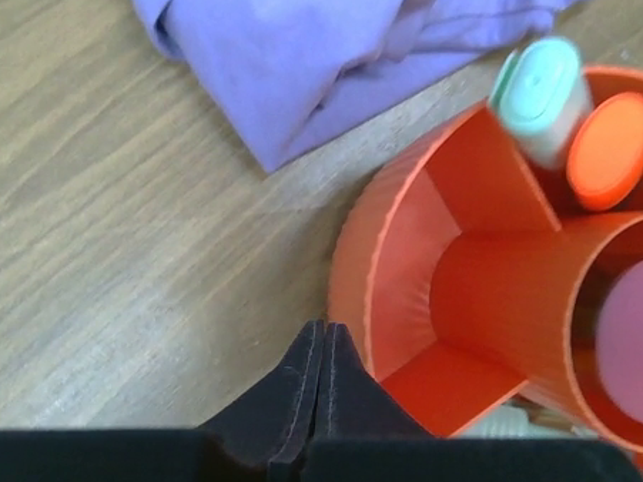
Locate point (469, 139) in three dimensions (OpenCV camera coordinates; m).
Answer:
(0.046, -0.032, 0.172)

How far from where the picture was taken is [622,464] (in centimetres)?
3.2

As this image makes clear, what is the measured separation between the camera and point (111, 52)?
0.229 metres

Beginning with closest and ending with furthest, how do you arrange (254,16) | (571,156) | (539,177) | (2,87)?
1. (571,156)
2. (539,177)
3. (254,16)
4. (2,87)

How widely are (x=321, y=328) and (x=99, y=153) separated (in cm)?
13.6

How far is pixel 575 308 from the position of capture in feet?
0.484

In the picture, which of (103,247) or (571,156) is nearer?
(571,156)

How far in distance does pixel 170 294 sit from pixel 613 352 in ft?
0.552

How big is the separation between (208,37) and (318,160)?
0.221 feet

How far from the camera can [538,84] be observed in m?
0.128

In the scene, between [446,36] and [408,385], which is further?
[446,36]

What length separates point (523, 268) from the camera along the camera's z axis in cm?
16.1

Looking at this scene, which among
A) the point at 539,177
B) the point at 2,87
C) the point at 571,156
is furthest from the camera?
the point at 2,87

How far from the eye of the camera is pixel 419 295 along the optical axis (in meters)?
0.220

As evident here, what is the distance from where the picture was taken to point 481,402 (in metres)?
0.158

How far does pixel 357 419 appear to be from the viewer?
8.2cm

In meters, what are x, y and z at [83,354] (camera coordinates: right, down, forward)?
(-0.095, 0.046, 0.226)

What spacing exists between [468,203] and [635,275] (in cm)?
7.8

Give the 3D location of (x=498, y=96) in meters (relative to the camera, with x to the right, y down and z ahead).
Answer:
(0.044, -0.036, 0.137)

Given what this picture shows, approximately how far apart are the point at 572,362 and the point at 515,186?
5.4 cm

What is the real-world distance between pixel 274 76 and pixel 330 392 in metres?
0.132

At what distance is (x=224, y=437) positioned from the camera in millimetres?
76

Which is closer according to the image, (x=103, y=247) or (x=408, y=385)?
(x=408, y=385)
